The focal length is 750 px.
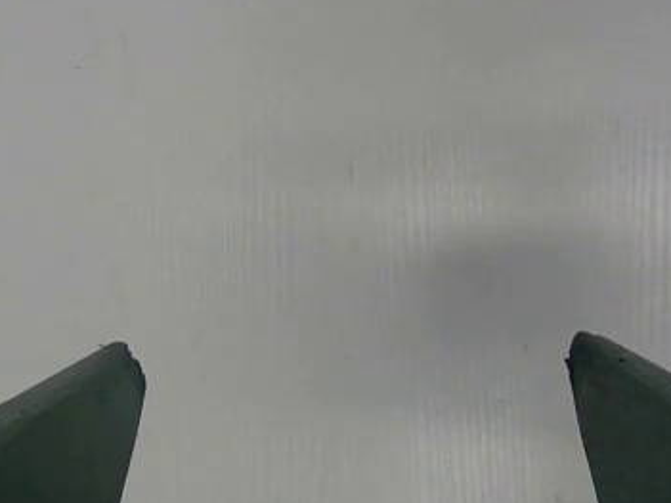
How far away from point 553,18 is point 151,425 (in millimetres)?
261

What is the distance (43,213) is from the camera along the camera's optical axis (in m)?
0.374

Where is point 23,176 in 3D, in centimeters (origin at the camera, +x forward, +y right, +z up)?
(37.5, -15.5, 3.7)

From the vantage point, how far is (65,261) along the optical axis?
372 millimetres

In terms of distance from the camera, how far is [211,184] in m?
0.348

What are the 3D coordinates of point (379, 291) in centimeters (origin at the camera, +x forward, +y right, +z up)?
(32.9, 2.0, -1.8)

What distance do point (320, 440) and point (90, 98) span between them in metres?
0.196

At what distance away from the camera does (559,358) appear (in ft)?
1.017

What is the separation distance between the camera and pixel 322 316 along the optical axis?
33.8 centimetres

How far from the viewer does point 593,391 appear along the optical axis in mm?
132

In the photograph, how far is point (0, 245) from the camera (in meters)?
0.382

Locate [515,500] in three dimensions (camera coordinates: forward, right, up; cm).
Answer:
(31.9, 7.8, -10.8)

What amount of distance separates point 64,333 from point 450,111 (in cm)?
21.8

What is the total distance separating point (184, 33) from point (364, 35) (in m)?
0.085

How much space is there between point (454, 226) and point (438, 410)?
0.266ft

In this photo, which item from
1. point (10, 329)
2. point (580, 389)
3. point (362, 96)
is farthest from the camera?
point (10, 329)

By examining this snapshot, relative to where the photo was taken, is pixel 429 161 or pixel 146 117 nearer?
pixel 429 161

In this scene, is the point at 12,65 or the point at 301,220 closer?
the point at 301,220

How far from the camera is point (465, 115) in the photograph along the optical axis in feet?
1.031

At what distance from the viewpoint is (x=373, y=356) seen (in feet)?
1.090

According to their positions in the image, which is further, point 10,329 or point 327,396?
point 10,329

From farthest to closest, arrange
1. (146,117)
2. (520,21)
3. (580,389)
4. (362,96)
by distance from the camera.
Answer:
(146,117)
(362,96)
(520,21)
(580,389)
